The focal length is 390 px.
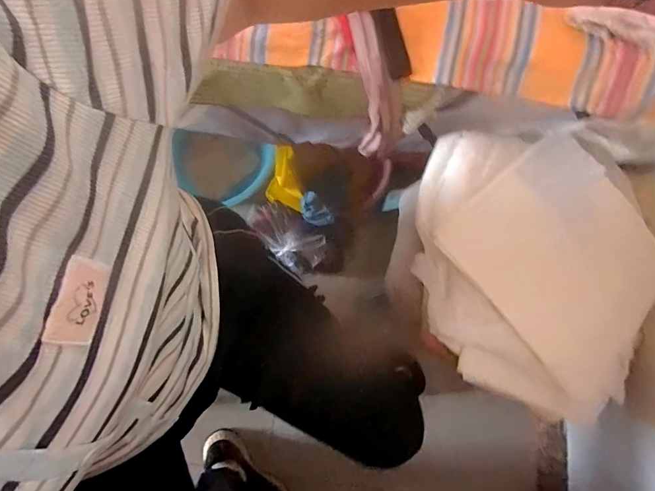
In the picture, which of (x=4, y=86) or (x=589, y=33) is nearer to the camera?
(x=4, y=86)

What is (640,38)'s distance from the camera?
1.591 ft

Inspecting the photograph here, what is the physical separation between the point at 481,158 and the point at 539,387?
0.31m

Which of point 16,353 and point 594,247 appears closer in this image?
point 16,353

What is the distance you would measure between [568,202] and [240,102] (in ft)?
1.71

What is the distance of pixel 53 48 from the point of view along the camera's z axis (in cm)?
15.9

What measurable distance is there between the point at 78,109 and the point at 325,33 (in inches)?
15.87

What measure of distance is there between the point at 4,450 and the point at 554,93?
0.65 m

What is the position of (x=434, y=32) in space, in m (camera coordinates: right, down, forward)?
(0.140, -0.283, 0.492)

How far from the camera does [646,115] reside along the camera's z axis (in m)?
0.52

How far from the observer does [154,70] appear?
21.0 centimetres

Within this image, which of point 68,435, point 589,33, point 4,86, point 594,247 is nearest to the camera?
point 4,86

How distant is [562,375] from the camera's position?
52.7 centimetres

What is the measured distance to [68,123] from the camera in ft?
0.58

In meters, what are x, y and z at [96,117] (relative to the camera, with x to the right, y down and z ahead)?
(-0.119, -0.066, 0.189)

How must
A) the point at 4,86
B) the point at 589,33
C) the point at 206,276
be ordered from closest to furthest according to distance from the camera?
the point at 4,86, the point at 206,276, the point at 589,33

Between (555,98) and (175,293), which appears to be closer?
(175,293)

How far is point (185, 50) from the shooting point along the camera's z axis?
8.99 inches

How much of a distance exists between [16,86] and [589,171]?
669 mm

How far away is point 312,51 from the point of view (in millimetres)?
506

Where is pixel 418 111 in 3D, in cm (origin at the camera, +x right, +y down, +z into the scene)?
(13.0, -19.6, 54.7)

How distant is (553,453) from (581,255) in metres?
0.52

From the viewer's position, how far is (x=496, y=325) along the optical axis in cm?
52.7
